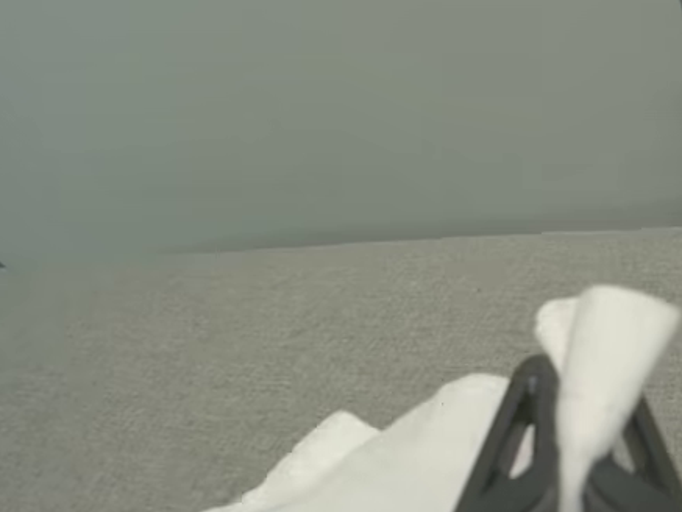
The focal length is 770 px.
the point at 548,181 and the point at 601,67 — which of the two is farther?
the point at 548,181

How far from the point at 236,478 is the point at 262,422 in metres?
0.024

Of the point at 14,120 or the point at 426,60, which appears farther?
the point at 14,120

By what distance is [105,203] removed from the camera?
0.934 metres

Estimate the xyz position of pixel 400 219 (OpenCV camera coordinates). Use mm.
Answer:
(58, -35, 766)

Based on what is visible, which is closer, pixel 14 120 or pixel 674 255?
pixel 674 255

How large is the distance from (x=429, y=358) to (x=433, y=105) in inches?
16.07

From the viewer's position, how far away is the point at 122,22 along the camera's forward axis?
71.4cm

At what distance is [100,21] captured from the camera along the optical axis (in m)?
0.724

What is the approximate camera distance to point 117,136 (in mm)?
836

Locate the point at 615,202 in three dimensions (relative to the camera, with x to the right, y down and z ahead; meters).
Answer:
(0.234, -0.048, 0.636)

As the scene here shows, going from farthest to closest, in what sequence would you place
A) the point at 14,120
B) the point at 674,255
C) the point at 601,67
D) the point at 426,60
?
1. the point at 14,120
2. the point at 426,60
3. the point at 601,67
4. the point at 674,255

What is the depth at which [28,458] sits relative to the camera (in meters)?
0.345

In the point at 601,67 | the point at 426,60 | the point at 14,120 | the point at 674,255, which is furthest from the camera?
the point at 14,120

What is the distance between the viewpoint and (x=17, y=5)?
747 mm

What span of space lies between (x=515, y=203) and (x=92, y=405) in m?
0.436

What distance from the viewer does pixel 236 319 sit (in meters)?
0.355

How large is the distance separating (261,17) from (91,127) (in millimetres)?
268

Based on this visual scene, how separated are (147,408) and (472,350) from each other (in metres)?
0.140

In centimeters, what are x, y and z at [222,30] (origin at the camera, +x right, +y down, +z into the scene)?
(-9.1, -18.1, 67.6)

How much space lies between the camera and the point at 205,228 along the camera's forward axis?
0.900 m

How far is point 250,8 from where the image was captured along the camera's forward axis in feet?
2.121

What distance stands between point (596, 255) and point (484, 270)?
4.7 centimetres
